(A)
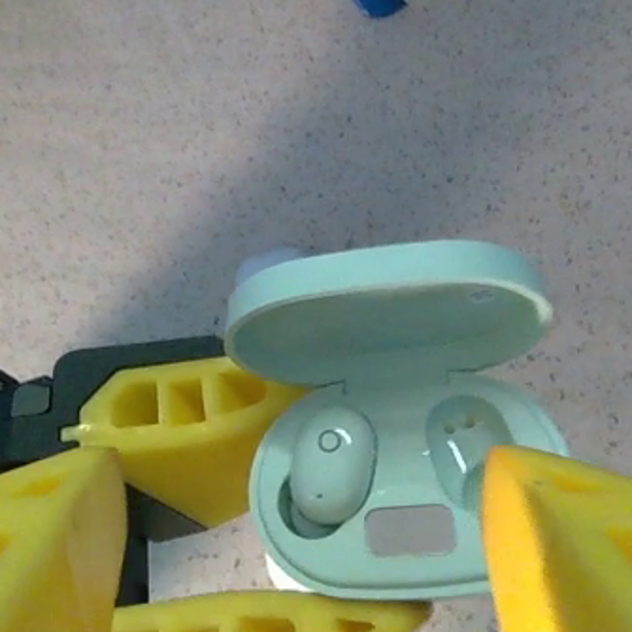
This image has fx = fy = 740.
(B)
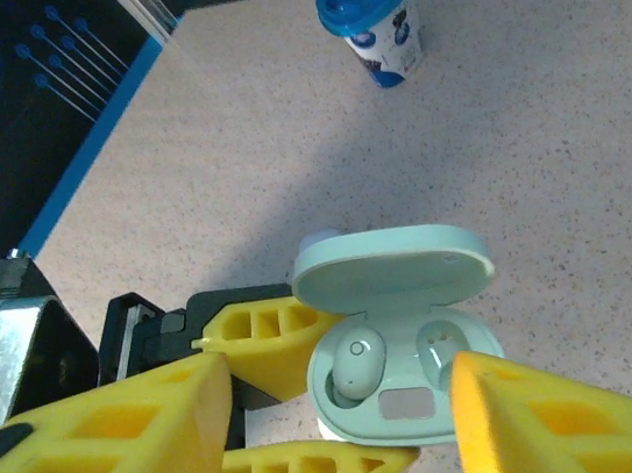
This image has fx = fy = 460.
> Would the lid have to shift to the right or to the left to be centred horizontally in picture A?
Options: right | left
left
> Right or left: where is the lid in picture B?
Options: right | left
right
